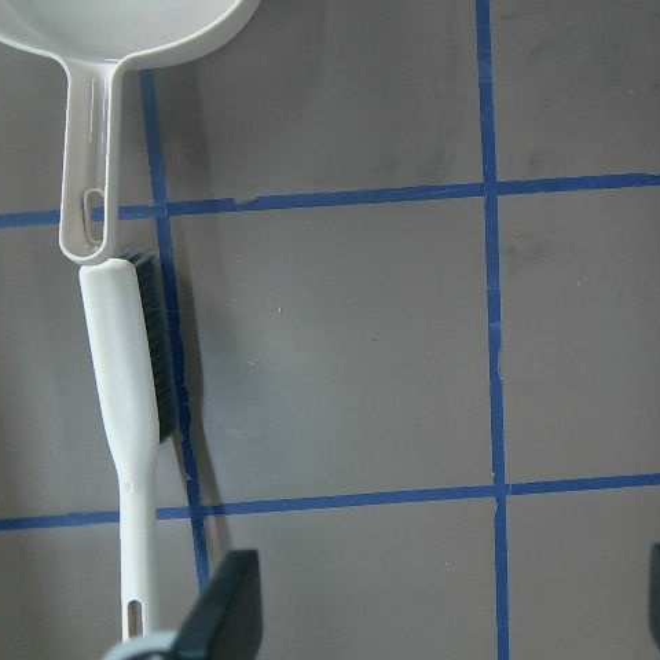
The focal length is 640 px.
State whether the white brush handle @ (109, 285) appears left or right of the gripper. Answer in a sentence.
The white brush handle @ (109, 285) lies to the gripper's left.
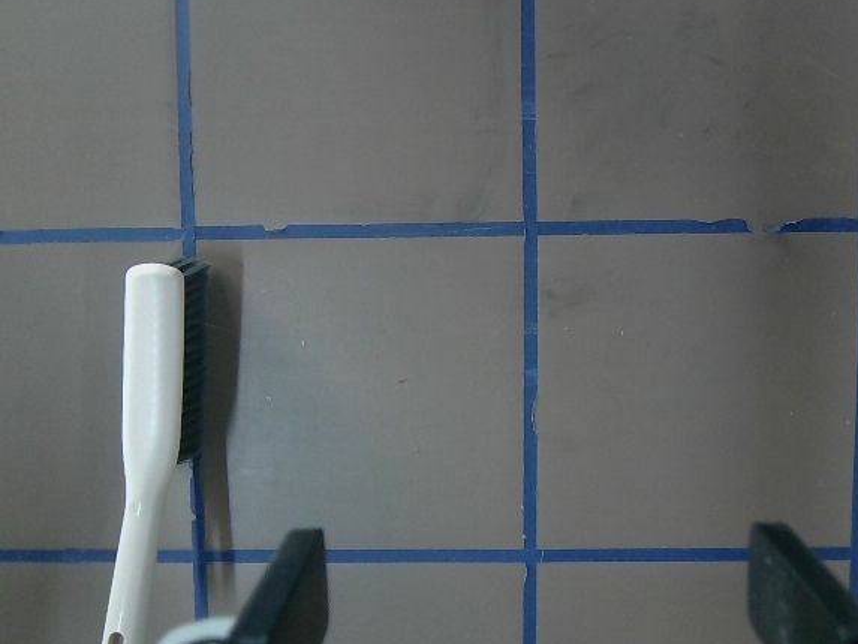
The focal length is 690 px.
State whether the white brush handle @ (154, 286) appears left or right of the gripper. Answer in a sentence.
The white brush handle @ (154, 286) lies to the gripper's left.
